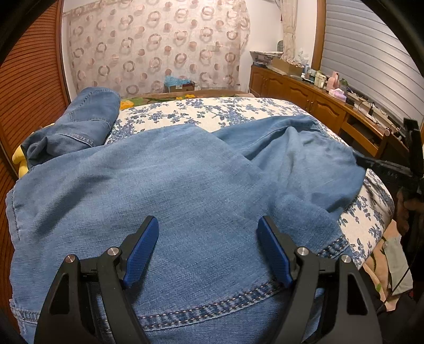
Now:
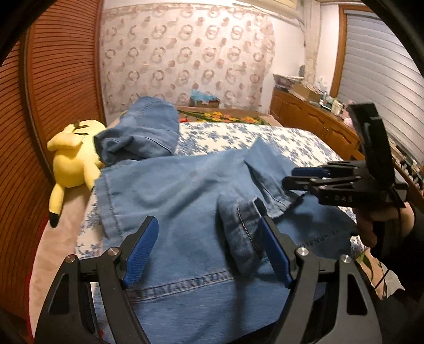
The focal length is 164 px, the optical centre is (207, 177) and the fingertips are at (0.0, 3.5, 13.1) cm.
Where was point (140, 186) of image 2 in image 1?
[38, 195]
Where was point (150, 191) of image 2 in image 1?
[43, 200]
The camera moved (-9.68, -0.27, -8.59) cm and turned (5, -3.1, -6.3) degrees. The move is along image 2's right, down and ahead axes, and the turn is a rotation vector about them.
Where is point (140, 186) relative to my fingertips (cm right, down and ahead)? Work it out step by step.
In image 1: (38, 195)
Lens distortion: too large to triangulate
Depth by eye ~ 20.0 cm
Right of the camera ~ -8.7 cm
Down from the camera ~ 1.1 cm
From the fingertips = (right, down, depth) - fingertips = (-8.7, 1.1, 20.0) - (0.0, 3.5, 13.1) = (-8.7, -2.4, 6.9) cm
Between the fingers? no
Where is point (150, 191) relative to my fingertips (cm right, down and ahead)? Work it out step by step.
In image 1: (43, 200)
Lens distortion: too large to triangulate
Depth by eye ~ 19.7 cm
Right of the camera ~ -7.2 cm
Down from the camera ~ 1.7 cm
From the fingertips = (right, down, depth) - fingertips = (-7.2, 1.7, 19.7) - (0.0, 3.5, 13.1) = (-7.2, -1.8, 6.6) cm
Between the fingers? no
